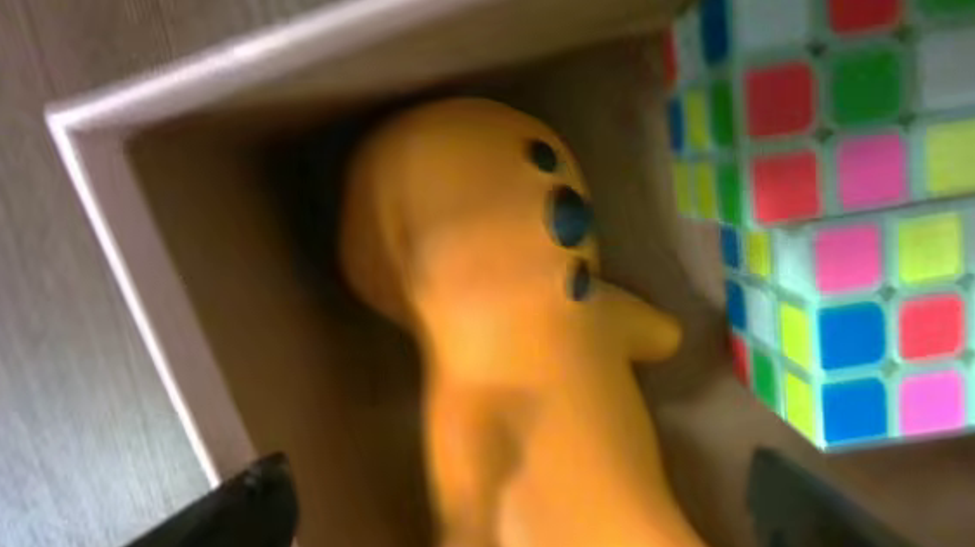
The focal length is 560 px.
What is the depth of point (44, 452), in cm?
20.2
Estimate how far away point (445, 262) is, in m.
0.138
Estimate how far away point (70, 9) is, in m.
0.178
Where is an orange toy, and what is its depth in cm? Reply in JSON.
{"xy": [470, 262], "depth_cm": 13.8}
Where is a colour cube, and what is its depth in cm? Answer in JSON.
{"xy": [889, 300], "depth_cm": 13.2}
